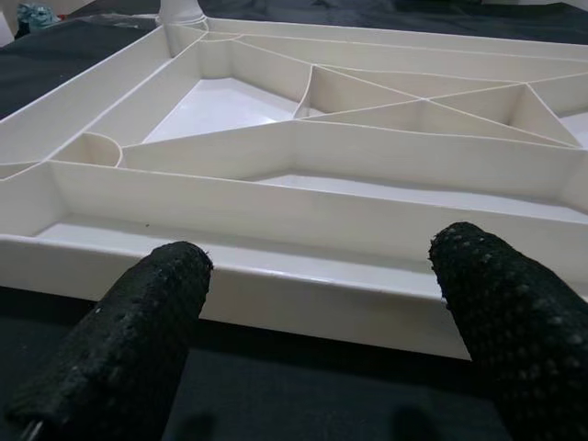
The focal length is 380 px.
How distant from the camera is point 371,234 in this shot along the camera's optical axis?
6.74 inches

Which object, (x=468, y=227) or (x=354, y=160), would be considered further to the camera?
(x=354, y=160)

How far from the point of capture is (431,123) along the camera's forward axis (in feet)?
0.802

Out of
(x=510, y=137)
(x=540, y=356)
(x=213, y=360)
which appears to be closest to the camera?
(x=540, y=356)

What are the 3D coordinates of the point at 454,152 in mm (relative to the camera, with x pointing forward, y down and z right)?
(210, -38, 89)

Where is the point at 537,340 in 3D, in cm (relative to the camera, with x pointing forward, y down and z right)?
(6.2, 2.0, 4.1)

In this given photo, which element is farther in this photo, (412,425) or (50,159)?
(50,159)

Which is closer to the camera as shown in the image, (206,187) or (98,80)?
(206,187)

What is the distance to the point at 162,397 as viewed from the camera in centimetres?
6.9

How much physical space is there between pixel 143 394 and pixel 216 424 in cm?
8.0

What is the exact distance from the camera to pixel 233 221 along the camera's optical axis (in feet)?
0.596

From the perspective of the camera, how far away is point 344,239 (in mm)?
176

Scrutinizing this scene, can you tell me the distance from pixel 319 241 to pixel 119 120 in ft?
0.493

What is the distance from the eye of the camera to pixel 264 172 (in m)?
0.227

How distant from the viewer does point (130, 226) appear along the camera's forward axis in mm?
191

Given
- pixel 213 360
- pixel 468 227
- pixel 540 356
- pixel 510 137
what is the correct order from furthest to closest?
1. pixel 510 137
2. pixel 213 360
3. pixel 468 227
4. pixel 540 356

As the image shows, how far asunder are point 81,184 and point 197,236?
0.212ft

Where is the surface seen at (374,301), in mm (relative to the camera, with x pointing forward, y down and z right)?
(131, 29, 28)

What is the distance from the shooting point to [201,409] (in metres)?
0.134

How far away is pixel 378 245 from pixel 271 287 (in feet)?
0.202

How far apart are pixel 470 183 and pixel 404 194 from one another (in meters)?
0.041

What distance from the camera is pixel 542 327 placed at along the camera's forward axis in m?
0.062

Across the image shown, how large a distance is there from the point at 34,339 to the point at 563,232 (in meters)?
0.215
